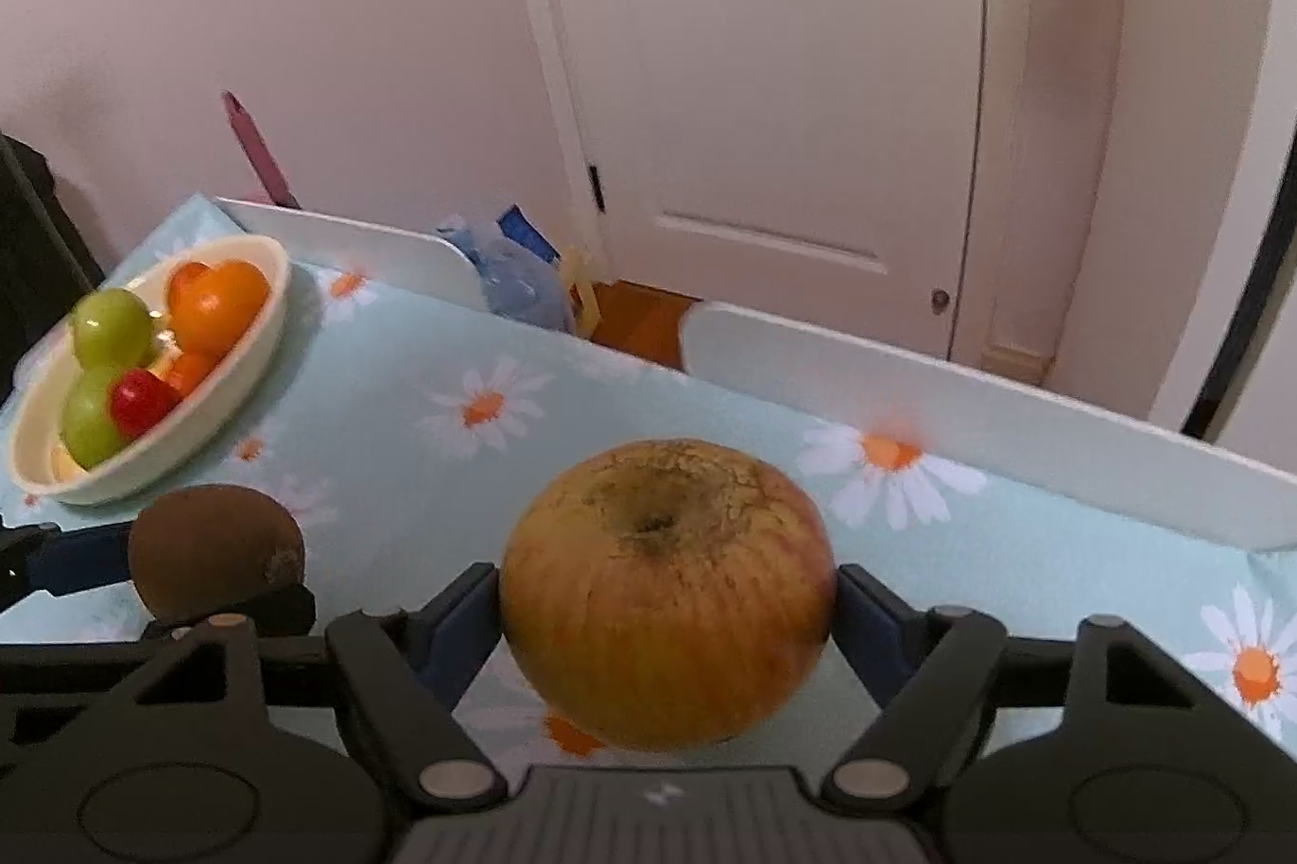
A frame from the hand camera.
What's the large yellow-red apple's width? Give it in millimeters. The large yellow-red apple measures 60 millimeters across.
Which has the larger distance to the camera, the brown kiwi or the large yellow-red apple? In this photo, of the brown kiwi and the large yellow-red apple, the more distant one is the brown kiwi.
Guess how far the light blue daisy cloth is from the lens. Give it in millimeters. By my estimate, the light blue daisy cloth is 267 millimeters from the camera.
